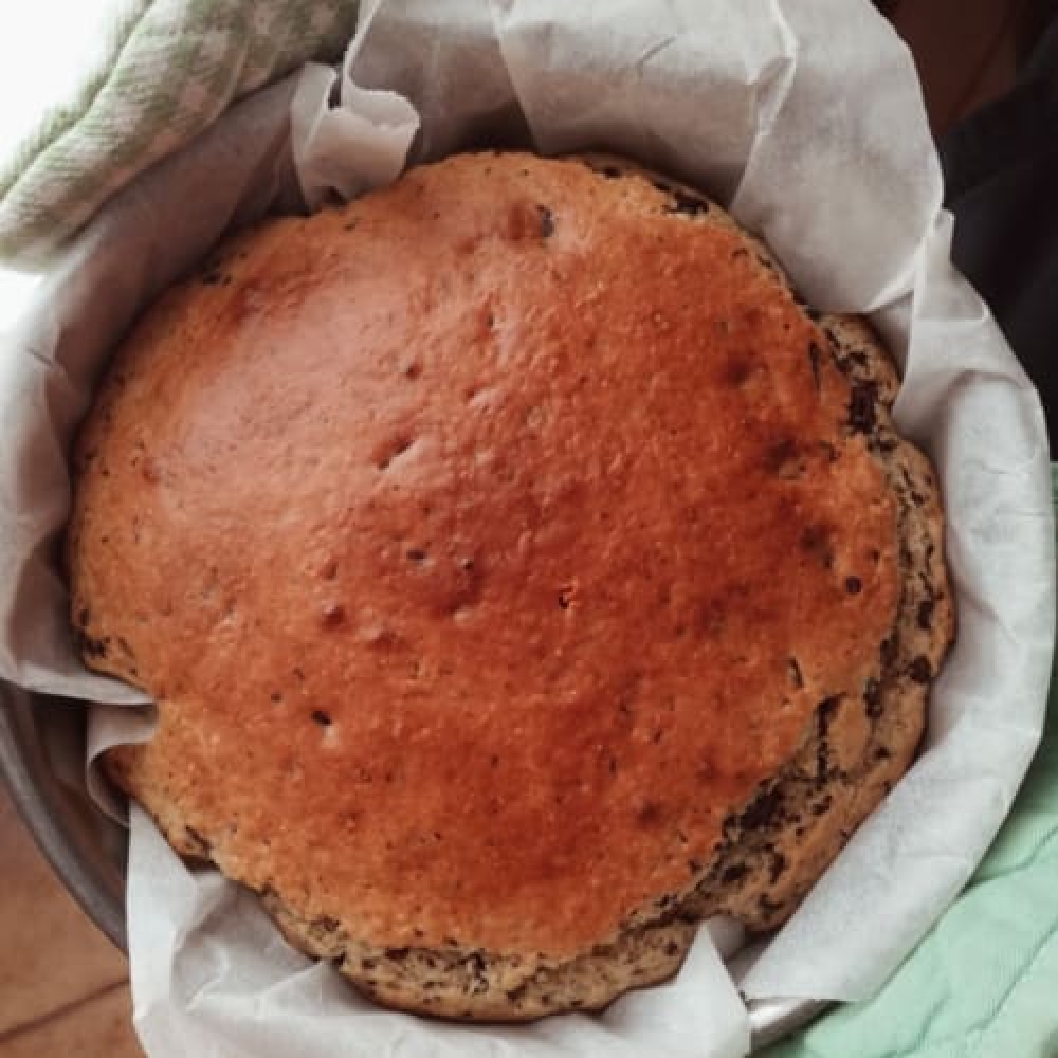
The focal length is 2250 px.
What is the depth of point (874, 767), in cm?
56.1
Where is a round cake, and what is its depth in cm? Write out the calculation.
Pixel: (506, 578)
Edges: (100, 388), (906, 762)
Size in pixels = sqrt((906 - 100)^2 + (762 - 388)^2) = 889 px
Real size ≈ 21.5 cm
Distance from the camera = focal length * real size / size in pixels = 2250 * 21.5 / 889 = 54.4 cm
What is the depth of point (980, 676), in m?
0.56
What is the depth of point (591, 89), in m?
0.57
